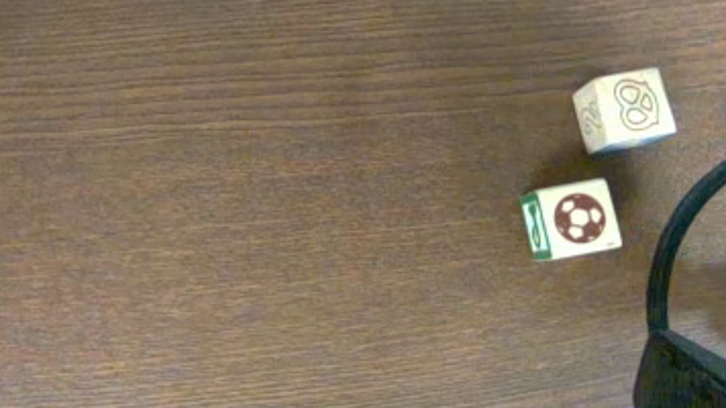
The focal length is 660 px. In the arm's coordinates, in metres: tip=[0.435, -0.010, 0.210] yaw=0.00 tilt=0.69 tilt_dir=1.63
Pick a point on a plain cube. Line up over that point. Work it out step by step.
Plain cube: at (625, 111)
Where the gripper would land: (338, 320)
Offset right in the picture: about 0.127 m
Offset up in the picture: about 0.091 m
Picture right, in the arm's axes = (cos(yaw), sin(yaw)) = (cos(0.00), sin(0.00)) = (1.000, 0.000)
Picture up, in the arm's axes = (-sin(yaw), cos(yaw)) = (0.000, 1.000)
Move = offset right * picture right + offset up * picture up = 0.127 * (1.000, 0.000) + 0.091 * (0.000, 1.000) = (0.127, 0.091) m
Target = tip + move = (0.435, -0.010) + (0.127, 0.091) = (0.562, 0.081) m
Distance to move = sqrt(0.127^2 + 0.091^2) = 0.156 m
Lined up before moving (within 0.02 m)? 0.156 >= 0.02, so no
